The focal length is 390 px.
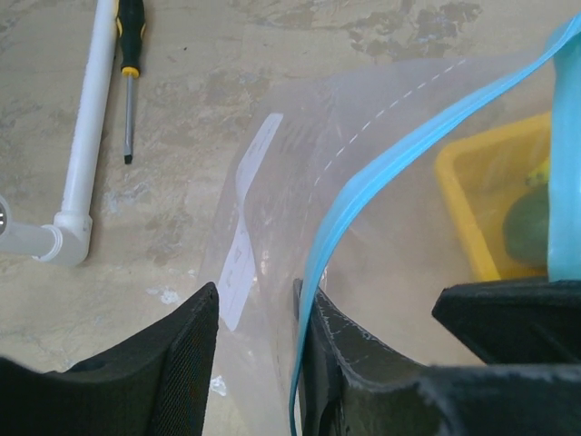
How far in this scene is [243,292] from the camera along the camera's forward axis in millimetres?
349

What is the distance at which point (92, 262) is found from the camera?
1.251ft

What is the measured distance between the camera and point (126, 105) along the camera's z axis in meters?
0.408

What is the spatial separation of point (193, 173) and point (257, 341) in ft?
0.568

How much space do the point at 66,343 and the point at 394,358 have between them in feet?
1.256

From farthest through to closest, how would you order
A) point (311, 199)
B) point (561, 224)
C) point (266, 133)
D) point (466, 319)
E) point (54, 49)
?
point (54, 49) → point (266, 133) → point (311, 199) → point (466, 319) → point (561, 224)

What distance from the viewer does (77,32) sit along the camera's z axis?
1.485ft

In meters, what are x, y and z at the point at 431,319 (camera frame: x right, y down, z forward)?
(0.116, 0.084, 0.323)

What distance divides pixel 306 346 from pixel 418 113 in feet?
1.009

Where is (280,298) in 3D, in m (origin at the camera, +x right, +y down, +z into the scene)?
(-0.009, 0.071, 0.344)

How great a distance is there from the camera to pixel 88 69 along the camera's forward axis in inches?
15.79

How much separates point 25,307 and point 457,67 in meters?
0.482

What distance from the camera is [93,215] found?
0.393 metres

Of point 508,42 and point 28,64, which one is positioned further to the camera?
point 28,64

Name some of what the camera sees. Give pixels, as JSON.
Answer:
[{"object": "clear zip-top bag", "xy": [364, 209]}, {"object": "zipper strip", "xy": [399, 154]}]

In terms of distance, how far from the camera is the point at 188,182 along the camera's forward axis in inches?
15.16

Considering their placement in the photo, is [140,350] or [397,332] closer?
[140,350]

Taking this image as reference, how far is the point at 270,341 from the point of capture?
13.25 inches
